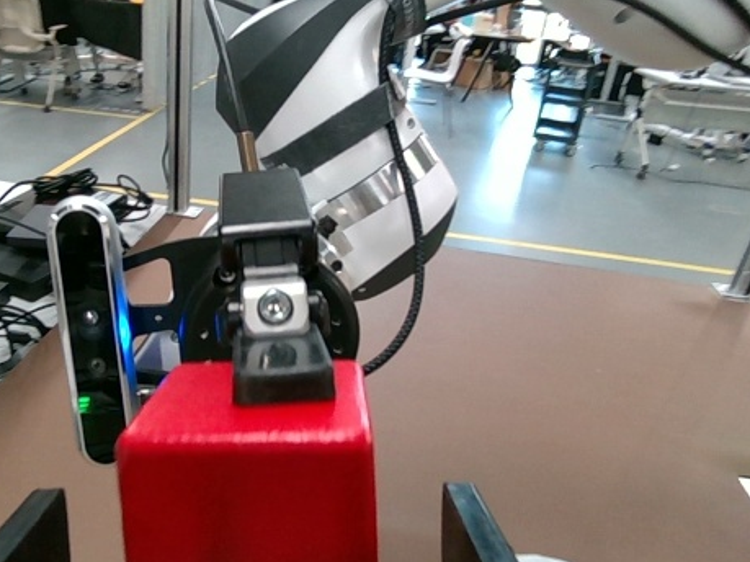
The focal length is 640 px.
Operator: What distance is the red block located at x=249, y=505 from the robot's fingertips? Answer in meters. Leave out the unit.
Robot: 0.026
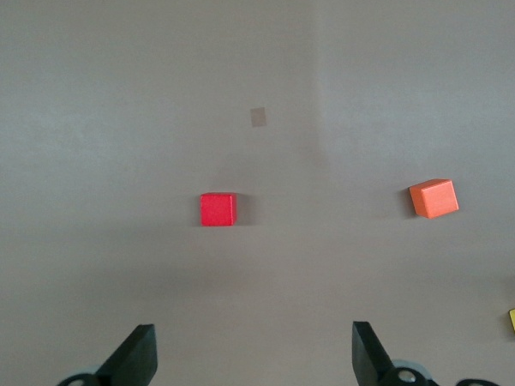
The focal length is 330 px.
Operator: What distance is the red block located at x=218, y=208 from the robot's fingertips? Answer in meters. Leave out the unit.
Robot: 0.354
